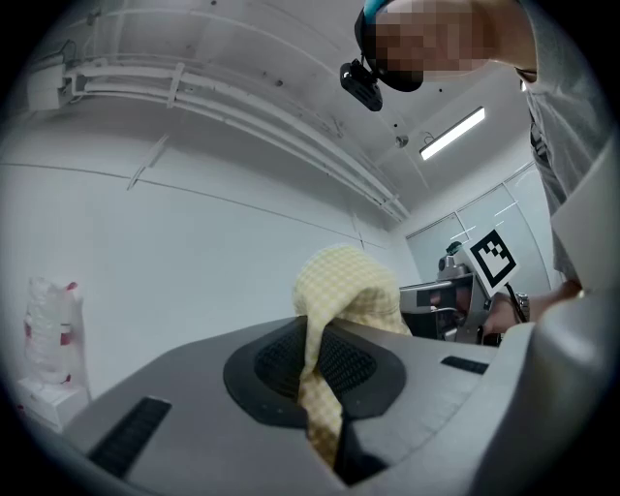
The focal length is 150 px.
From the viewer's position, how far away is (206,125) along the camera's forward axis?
1.19 meters

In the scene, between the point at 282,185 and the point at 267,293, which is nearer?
the point at 267,293

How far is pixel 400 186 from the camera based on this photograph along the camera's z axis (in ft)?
8.90

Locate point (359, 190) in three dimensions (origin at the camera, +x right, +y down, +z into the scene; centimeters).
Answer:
(68.1, -75.8, 182.4)

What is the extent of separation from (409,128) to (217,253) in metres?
3.04

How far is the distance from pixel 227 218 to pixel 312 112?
58.76 inches

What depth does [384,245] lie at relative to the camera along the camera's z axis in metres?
2.41

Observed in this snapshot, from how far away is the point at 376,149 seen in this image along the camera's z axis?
2.23 m

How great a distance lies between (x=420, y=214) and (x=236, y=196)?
302.0 centimetres

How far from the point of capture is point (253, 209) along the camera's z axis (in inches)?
44.10

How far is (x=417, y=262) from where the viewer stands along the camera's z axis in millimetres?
2349

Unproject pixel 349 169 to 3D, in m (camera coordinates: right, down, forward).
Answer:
(0.479, -0.929, 1.588)

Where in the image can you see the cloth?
(343, 291)

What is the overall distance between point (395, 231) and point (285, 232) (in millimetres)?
2518

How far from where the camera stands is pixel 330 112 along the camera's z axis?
5.620ft

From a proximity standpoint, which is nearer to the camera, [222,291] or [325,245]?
[222,291]

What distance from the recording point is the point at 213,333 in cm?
63.7

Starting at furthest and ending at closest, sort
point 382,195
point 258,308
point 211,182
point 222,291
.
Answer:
point 382,195, point 211,182, point 258,308, point 222,291
